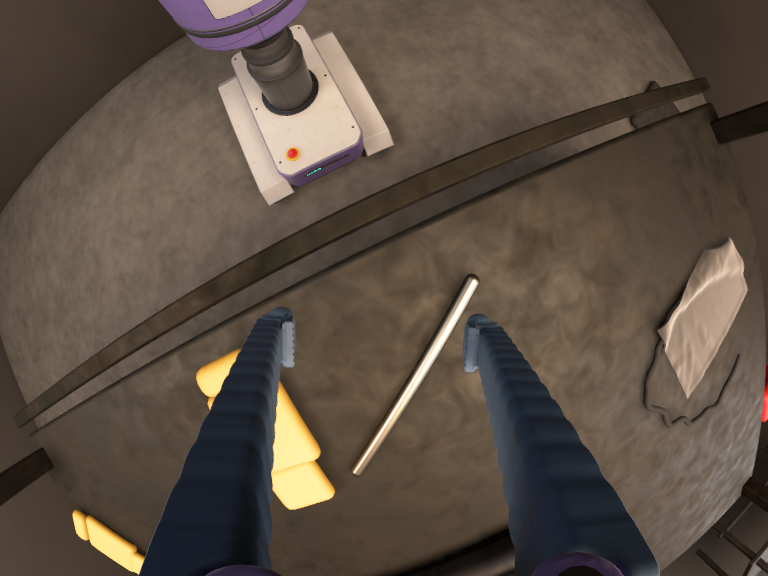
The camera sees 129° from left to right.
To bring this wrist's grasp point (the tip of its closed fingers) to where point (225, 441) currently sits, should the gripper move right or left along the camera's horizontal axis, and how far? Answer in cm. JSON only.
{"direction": "left", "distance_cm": 4.3}

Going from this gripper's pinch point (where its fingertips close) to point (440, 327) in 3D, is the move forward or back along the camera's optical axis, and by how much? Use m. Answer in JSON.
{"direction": "forward", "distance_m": 0.160}

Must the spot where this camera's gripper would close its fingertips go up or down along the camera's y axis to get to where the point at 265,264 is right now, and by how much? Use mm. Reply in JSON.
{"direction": "up", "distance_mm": 77}

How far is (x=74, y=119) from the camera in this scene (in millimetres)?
1125

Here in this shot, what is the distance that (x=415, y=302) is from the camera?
1.552ft

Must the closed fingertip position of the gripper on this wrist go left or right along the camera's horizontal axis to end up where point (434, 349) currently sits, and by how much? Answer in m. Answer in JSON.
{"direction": "right", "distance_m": 0.073}

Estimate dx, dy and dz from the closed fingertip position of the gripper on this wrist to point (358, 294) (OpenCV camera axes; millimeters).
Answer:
(-32, -35, 170)

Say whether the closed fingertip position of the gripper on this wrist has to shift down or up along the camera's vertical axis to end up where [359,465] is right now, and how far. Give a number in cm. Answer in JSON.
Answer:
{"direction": "down", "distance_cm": 22.6}

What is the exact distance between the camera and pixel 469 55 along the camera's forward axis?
3.964ft

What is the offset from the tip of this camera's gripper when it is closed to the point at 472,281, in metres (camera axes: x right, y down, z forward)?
(0.124, -0.053, 0.152)

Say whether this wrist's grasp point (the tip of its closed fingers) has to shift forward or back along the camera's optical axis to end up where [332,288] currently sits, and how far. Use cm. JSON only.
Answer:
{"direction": "forward", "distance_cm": 16.8}

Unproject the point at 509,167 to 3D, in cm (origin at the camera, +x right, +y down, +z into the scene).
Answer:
(50.8, -48.8, 125.5)

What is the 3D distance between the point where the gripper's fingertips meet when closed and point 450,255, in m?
0.215

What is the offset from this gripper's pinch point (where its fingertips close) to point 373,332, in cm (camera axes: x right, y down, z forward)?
(-1.1, 1.8, 17.5)

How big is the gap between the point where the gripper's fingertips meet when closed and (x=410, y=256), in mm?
194

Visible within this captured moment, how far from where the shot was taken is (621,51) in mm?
1215

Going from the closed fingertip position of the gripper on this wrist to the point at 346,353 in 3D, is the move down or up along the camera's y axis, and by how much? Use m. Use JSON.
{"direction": "down", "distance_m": 0.049}

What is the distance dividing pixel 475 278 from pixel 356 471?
340mm
